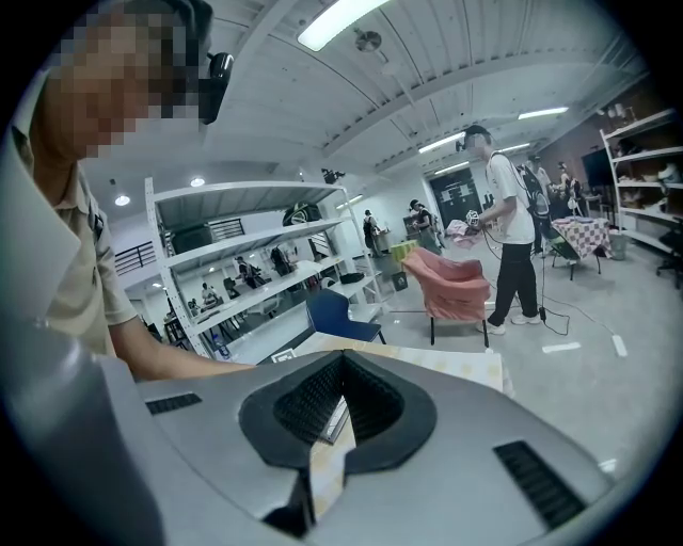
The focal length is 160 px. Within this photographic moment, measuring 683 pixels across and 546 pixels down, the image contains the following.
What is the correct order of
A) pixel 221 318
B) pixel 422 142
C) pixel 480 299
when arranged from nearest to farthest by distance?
pixel 221 318 < pixel 480 299 < pixel 422 142

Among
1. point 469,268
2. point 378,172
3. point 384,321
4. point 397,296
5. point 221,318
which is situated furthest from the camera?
point 378,172

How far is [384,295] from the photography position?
2872 mm

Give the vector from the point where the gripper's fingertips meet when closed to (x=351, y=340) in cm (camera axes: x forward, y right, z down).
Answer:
(57.3, 3.9, 25.1)

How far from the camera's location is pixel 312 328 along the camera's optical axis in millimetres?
1341

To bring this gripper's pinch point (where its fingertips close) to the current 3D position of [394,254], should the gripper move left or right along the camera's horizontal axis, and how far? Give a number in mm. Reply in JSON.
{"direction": "right", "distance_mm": 1136}

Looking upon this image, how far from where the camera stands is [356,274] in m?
2.146

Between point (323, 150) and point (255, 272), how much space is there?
4485mm

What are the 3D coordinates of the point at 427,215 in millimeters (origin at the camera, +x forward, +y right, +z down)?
(3017, 1713, -1160)

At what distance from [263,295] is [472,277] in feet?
6.328

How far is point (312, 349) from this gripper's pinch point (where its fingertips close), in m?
0.709

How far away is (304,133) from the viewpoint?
6.510ft

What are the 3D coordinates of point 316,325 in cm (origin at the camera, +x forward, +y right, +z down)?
(124.8, -22.5, 43.3)

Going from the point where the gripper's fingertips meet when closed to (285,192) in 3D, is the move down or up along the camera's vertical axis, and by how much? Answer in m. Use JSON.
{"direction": "up", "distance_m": 0.872}

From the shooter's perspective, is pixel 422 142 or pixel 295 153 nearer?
pixel 295 153

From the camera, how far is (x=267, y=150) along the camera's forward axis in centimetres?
184.3

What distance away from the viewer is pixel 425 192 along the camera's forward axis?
4288mm

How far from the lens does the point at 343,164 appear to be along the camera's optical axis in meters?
3.082

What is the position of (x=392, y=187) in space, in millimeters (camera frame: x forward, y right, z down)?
(4698, 1529, -2719)

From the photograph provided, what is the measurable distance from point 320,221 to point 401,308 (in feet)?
5.425

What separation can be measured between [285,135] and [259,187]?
1.474m

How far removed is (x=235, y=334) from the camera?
2.664 m

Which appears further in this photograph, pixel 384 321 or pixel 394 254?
pixel 394 254

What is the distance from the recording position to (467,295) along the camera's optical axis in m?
1.050

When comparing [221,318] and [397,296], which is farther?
[397,296]

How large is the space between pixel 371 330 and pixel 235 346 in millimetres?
1231

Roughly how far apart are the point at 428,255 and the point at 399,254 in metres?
1.879
